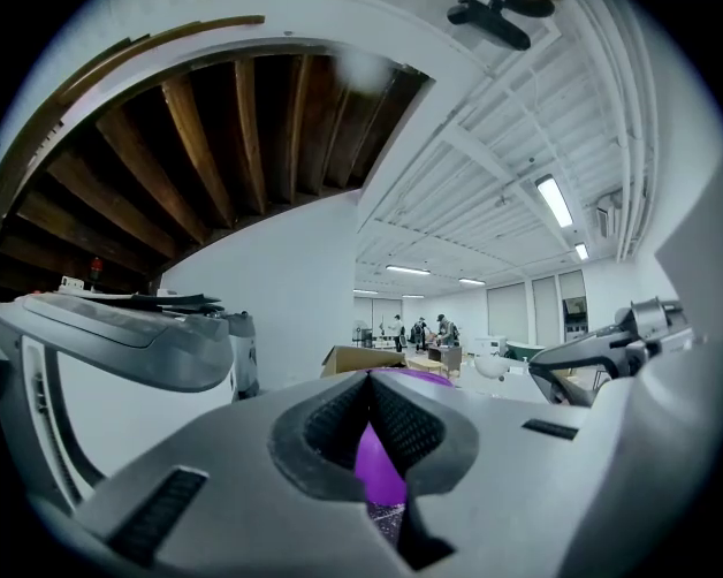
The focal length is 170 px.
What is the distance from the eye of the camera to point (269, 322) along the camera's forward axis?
1.361 m

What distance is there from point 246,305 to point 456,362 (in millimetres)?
4294

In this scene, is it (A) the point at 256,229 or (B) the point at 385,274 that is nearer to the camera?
(A) the point at 256,229

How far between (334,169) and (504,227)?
276.3 centimetres

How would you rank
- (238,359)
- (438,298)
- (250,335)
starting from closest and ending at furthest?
(238,359)
(250,335)
(438,298)

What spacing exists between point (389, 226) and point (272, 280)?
76.88 inches

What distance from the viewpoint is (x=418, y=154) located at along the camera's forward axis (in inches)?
44.41

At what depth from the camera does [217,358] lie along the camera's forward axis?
286mm

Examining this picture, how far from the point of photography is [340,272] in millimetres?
1696

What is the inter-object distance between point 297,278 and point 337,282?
1.271 ft

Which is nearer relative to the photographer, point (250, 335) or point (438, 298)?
point (250, 335)

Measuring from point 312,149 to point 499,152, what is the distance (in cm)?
167.6

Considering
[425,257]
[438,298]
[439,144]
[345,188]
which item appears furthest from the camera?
[438,298]

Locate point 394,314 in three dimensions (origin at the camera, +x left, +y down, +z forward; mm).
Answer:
(-1064, 845, 5540)

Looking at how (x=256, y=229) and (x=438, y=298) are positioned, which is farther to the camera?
(x=438, y=298)

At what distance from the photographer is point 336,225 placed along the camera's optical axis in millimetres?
1682

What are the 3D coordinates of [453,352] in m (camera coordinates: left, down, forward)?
(-2.160, 1.525, 3.699)

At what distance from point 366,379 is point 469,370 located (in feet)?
11.540

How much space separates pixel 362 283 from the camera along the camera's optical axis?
183.54 inches

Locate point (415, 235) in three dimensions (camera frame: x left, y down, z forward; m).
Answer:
(-0.911, -0.914, 2.810)

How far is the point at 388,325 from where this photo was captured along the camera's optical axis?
17.796 feet

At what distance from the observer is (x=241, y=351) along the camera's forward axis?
79.4 cm

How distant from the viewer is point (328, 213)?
1.637 m
